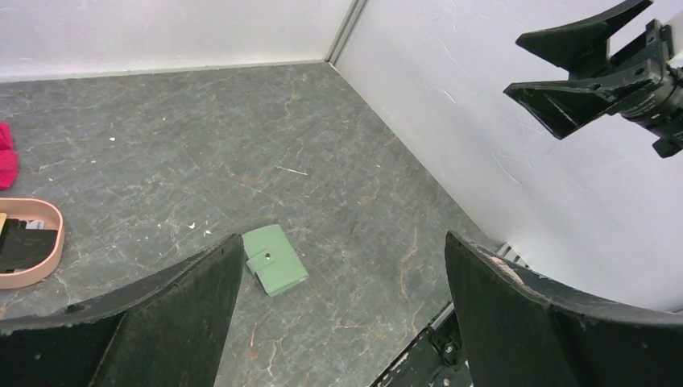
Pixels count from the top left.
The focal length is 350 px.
<question>Must the jaws be moved left so they line up with the green wallet?</question>
<answer>Yes</answer>
<question>How far must the end effector move forward until its tips are level with the green wallet? Reply in plain English.</question>
<answer>The remaining forward travel before the fingers are even with the green wallet is 187 millimetres.</answer>
